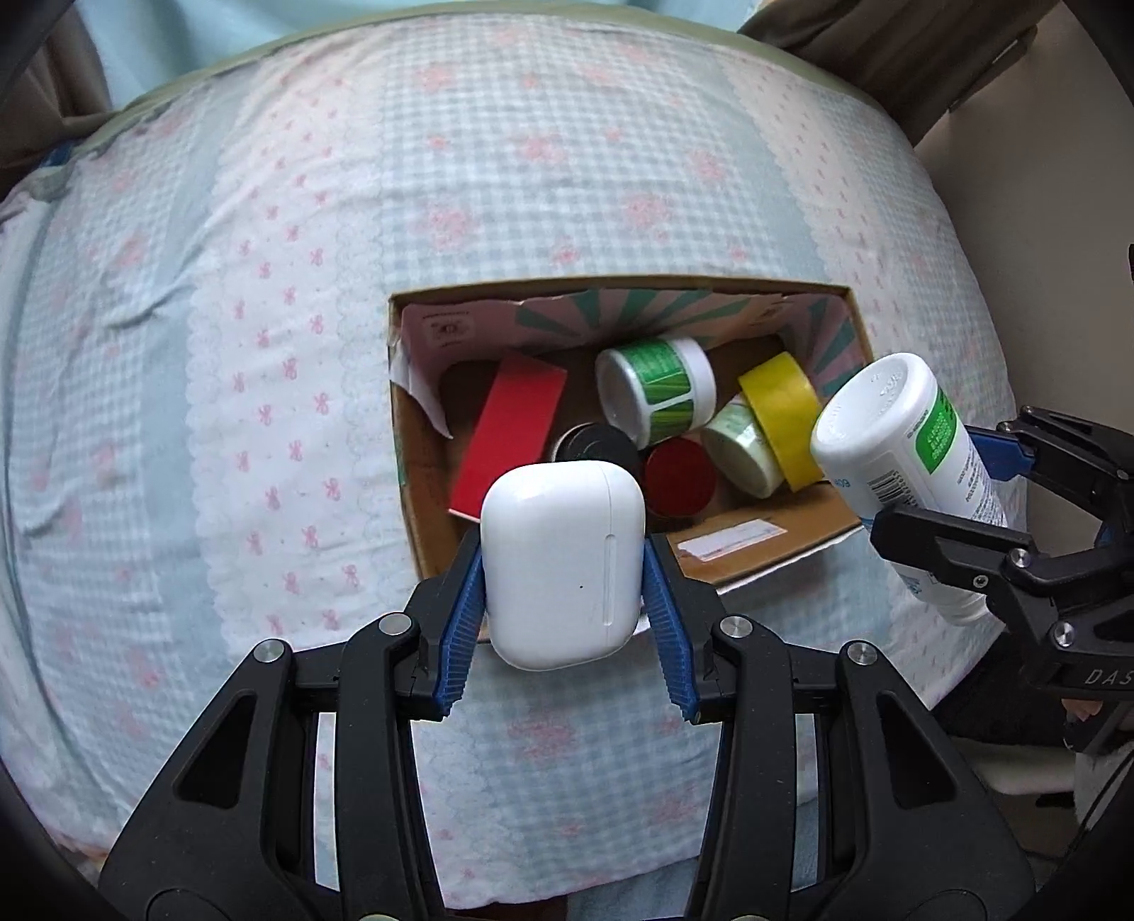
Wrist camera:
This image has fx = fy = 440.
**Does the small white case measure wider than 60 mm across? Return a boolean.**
False

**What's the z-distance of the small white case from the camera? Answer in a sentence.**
I'd estimate 103 mm.

